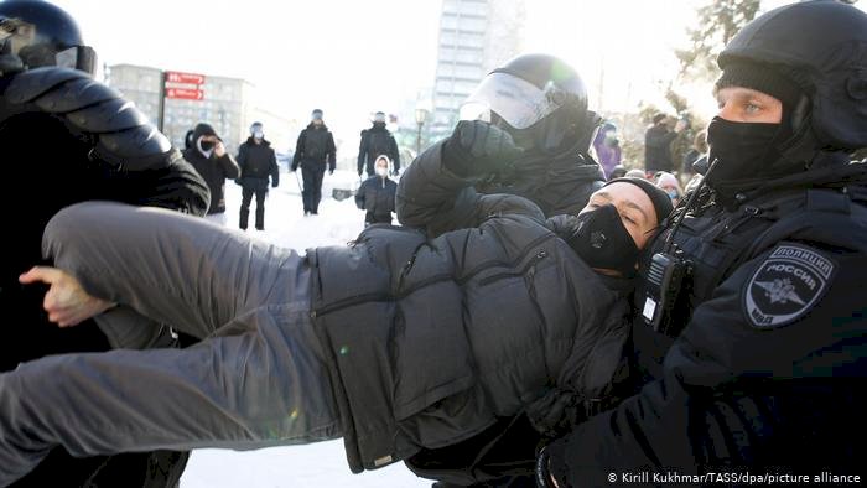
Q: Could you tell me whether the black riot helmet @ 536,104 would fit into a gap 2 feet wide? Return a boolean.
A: true
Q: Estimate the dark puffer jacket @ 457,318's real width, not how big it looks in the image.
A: 2 feet
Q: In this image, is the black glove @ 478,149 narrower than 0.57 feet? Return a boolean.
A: true
